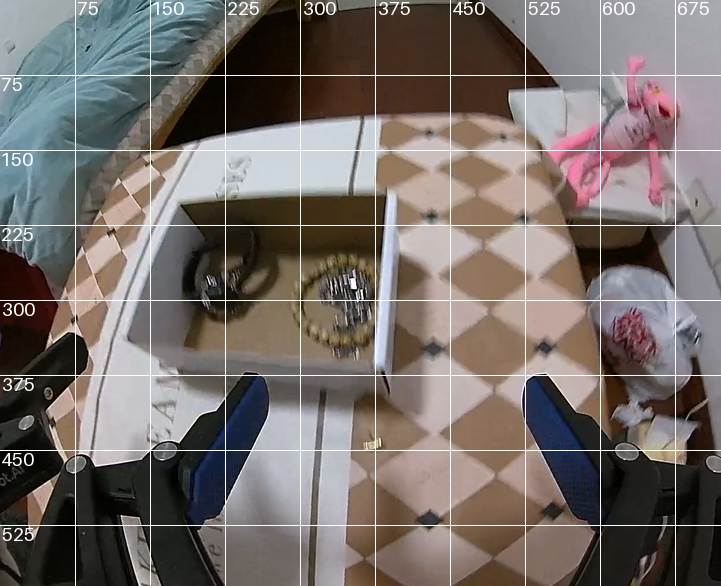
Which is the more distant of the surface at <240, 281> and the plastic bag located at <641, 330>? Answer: plastic bag located at <641, 330>
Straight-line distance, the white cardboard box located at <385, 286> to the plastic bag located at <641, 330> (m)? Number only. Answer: 0.540
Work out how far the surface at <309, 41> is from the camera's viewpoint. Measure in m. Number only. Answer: 1.553
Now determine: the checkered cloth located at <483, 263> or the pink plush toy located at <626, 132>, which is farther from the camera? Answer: pink plush toy
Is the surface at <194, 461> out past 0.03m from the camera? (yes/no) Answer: Yes.
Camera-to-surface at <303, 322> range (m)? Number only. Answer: 0.262
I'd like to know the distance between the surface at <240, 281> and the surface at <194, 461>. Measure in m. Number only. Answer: 0.214
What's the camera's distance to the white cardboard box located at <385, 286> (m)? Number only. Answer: 0.194
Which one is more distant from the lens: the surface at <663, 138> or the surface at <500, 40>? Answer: surface at <500, 40>
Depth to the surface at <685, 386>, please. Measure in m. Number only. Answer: 0.518
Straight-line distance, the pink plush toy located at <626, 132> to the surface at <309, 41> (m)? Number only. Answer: 1.675
